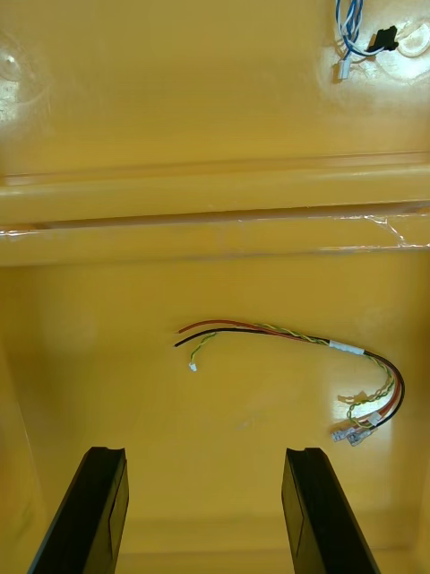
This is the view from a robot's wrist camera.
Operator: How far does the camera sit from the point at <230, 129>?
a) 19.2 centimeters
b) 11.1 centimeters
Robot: a)
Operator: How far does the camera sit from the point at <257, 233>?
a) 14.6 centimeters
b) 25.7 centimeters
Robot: a)
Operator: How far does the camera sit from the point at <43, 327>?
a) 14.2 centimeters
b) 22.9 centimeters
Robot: b)
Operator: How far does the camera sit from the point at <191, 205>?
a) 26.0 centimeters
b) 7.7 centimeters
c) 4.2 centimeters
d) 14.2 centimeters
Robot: d)
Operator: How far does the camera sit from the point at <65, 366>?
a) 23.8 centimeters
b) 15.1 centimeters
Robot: a)
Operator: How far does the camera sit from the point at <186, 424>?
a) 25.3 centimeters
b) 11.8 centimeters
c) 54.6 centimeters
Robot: a)
